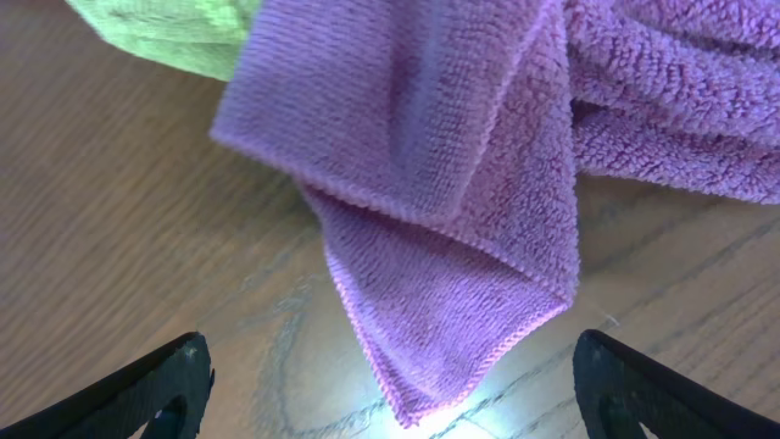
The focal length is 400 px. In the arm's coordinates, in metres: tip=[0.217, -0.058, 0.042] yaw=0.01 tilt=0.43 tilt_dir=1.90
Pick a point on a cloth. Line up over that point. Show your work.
Cloth: at (402, 99)
Going straight down, the gripper lands at: (401, 320)
Offset right in the image ≈ 0.004 m
Offset up in the image ≈ 0.063 m
Image right, in the arm's axes = (cos(yaw), sin(yaw)) = (cos(0.01), sin(0.01)) = (1.000, 0.010)
Image up, in the arm's axes = (-sin(yaw), cos(yaw)) = (-0.010, 1.000)
Move = offset right × image right + offset up × image up = 0.004 × (1.000, 0.010) + 0.063 × (-0.010, 1.000) = (0.003, 0.063) m
New position = tip + move = (0.217, -0.058) + (0.003, 0.063) = (0.220, 0.005) m
Distance to move = √(0.003² + 0.063²) = 0.063 m
Lined up before the move (within 0.02 m)? 0.063 ≥ 0.02, so no
